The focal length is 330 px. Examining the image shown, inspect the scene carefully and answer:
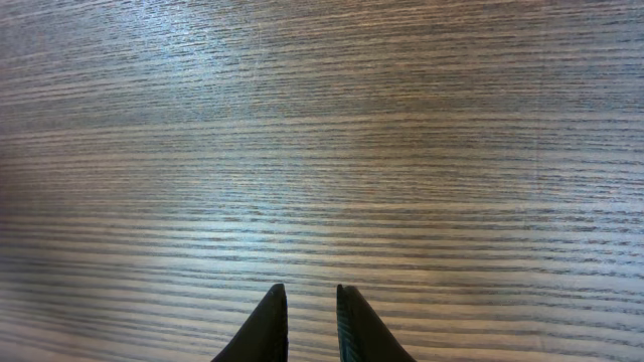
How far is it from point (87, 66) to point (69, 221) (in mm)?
90

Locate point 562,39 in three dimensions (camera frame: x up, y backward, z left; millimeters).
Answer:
(41, -95, -72)

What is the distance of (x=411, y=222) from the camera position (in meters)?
0.13

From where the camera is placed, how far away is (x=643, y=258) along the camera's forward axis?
0.11 m

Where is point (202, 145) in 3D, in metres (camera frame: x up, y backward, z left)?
(0.015, -0.137, 0.049)

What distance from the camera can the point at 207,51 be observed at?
12.1 cm

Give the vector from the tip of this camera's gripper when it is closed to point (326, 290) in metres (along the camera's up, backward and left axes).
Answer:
(-0.017, -0.058, -0.004)

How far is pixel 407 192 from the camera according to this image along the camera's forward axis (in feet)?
0.41

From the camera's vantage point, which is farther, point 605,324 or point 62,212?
point 62,212

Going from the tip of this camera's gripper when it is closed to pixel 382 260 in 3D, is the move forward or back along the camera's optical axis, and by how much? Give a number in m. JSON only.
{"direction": "forward", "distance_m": 0.045}

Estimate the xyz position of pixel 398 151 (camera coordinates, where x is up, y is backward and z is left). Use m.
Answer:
(0.010, -0.119, -0.029)

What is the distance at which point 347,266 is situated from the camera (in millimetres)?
145

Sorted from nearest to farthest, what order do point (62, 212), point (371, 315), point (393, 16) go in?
point (371, 315)
point (393, 16)
point (62, 212)

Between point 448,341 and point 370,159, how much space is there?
95mm

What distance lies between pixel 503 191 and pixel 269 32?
3.94 inches

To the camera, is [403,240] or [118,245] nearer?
[403,240]

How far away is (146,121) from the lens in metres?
0.14

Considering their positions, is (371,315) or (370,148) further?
(370,148)

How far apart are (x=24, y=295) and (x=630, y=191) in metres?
0.33

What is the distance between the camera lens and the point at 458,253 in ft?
0.43

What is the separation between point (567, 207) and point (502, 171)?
0.085 feet

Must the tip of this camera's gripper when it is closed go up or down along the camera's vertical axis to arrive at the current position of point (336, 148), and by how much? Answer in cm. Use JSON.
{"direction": "up", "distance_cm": 4.7}

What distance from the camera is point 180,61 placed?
0.12m

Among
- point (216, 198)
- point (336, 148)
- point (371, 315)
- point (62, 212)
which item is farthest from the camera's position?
point (62, 212)

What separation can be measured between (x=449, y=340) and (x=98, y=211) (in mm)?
184

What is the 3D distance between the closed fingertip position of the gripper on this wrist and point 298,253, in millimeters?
54

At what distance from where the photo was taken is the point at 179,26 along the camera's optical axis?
0.12 metres
